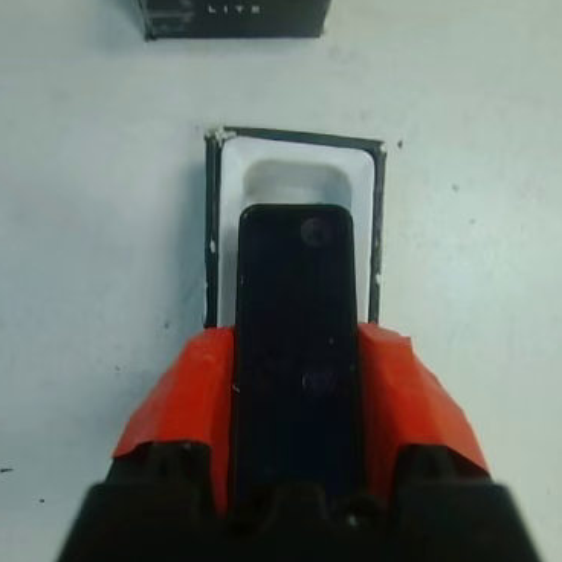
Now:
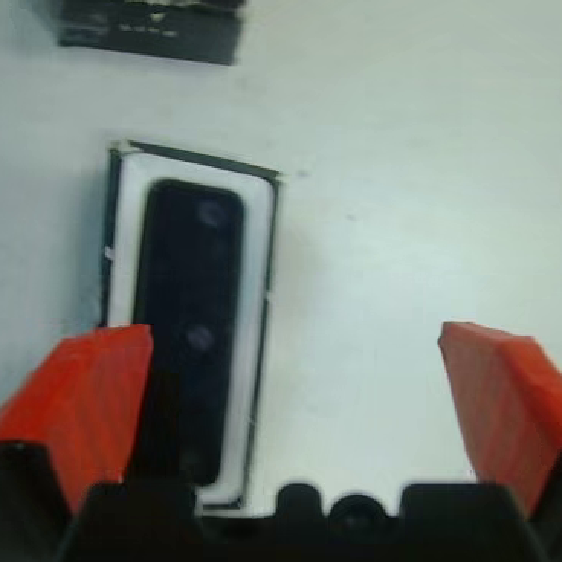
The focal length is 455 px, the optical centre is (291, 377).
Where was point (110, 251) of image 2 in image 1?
[215, 245]
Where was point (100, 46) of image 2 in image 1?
[187, 35]
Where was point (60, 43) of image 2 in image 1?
[147, 37]
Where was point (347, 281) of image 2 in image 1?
[457, 256]
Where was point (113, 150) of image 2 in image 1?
[211, 138]
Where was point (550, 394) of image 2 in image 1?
on the gripper
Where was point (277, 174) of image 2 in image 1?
[377, 144]
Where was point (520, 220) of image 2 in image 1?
out of view
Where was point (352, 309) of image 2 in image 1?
[463, 286]
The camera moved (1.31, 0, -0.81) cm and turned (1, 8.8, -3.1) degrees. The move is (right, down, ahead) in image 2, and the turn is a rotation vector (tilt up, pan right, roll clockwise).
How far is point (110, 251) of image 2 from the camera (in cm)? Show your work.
In image 1: (215, 245)
Lens distortion: small
With the camera's turn undone = (215, 245) rotated by (-1, -8.8, 3.1) degrees = (149, 243)
Shift in x = 149 - 110 = 39 px
Pixels from centre = 149 - 291 = -142 px
Depth = (focal length * move right - pixels from centre * move ahead) / shift = (455 * 1.31 - (-142) * (-0.81)) / 39 = (596.05 - 115.02) / 39 = 481.03 / 39 = 12.3 cm
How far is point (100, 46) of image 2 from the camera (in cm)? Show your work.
In image 1: (187, 35)
Lens distortion: small
With the camera's turn undone = (187, 35) rotated by (-1, -8.8, 3.1) degrees = (132, 25)
Shift in x = 132 - 100 = 32 px
Pixels from centre = 132 - 291 = -159 px
Depth = (focal length * move right - pixels from centre * move ahead) / shift = (455 * 1.31 - (-159) * (-0.81)) / 32 = (596.05 - 128.79) / 32 = 467.26 / 32 = 14.6 cm
